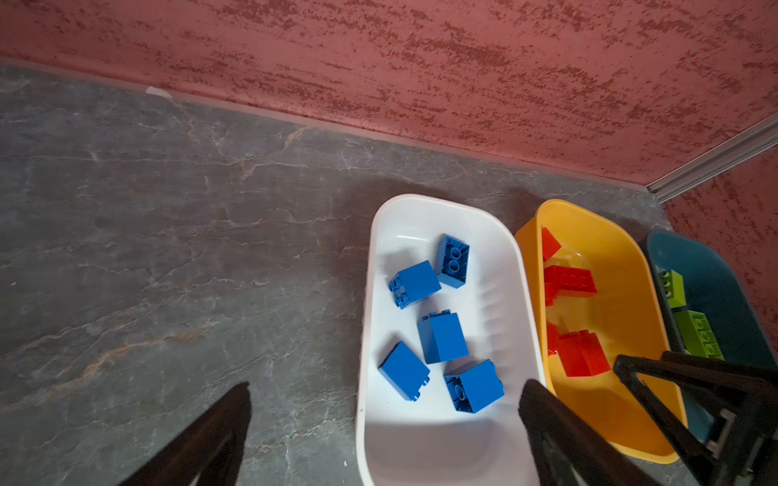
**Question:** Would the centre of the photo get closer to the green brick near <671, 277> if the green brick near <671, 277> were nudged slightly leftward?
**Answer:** yes

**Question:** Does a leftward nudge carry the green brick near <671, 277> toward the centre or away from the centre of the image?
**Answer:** toward the centre

